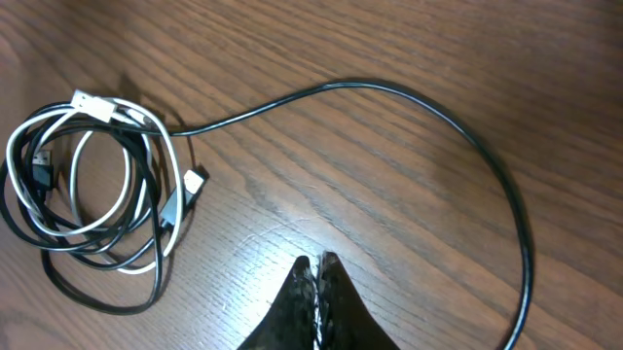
Input: Range to the spot at column 236, row 117? Measure in millimeters. Answer in a sentence.
Output: The spot at column 236, row 117 appears at a camera distance of 204 mm.
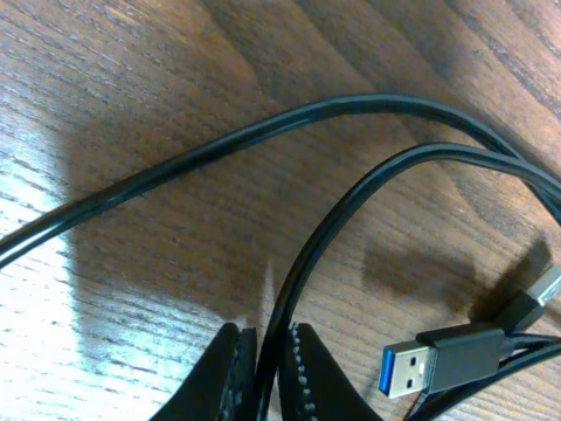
Input: Range to the spot at column 403, row 301? Measure in millimeters. Answer in a sentence.
Output: The spot at column 403, row 301 appears at a camera distance of 120 mm.
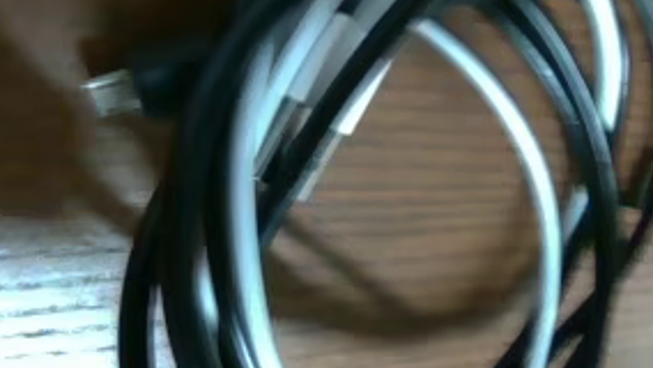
Input: Range to the spot at column 357, row 51? Measure in millimeters. Answer in a sentence.
Output: The spot at column 357, row 51 appears at a camera distance of 114 mm.
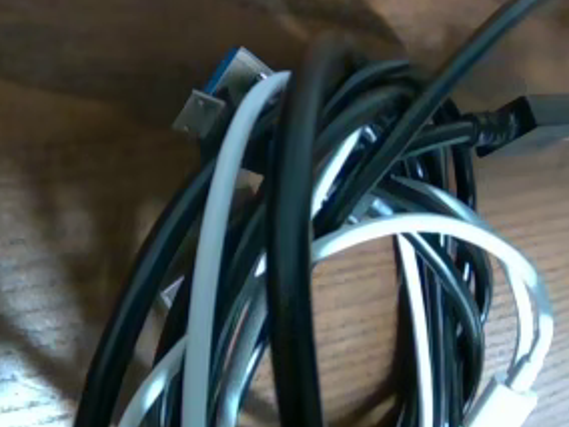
Input: Range to the spot at column 567, row 91? Measure in millimeters. Answer in a sentence.
Output: The spot at column 567, row 91 appears at a camera distance of 184 mm.
